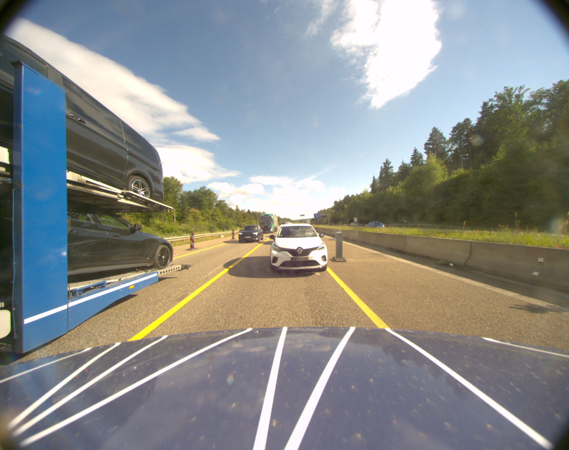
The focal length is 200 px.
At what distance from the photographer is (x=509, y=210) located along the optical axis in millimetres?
25145

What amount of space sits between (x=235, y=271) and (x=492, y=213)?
37027 millimetres

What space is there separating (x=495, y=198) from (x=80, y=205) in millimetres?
40277

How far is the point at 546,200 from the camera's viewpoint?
2145 cm

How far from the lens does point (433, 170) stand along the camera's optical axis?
38.3m

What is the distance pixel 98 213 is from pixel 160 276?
2.02 meters

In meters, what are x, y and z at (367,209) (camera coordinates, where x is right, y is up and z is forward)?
(27.83, 6.08, 67.92)

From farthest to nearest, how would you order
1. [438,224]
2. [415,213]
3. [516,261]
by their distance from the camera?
1. [415,213]
2. [438,224]
3. [516,261]

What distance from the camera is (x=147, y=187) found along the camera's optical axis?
16.2ft

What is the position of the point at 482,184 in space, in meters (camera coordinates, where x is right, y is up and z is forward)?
(28.78, 6.17, 29.22)

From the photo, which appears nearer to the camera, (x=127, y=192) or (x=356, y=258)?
(x=127, y=192)

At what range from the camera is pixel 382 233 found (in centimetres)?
1287

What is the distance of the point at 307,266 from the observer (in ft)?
19.1

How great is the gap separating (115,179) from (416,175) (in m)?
48.6

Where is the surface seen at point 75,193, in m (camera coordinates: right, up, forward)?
(-3.16, 0.51, 3.01)

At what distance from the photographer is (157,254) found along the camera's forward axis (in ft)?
17.2

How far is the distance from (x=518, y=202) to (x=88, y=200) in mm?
38976

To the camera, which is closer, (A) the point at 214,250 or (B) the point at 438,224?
(A) the point at 214,250

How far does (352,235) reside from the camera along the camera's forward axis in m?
18.6

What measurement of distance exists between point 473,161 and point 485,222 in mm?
52382

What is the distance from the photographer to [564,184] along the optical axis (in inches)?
780

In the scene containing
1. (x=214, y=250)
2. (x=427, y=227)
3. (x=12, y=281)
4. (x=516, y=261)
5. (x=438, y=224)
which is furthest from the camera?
(x=438, y=224)
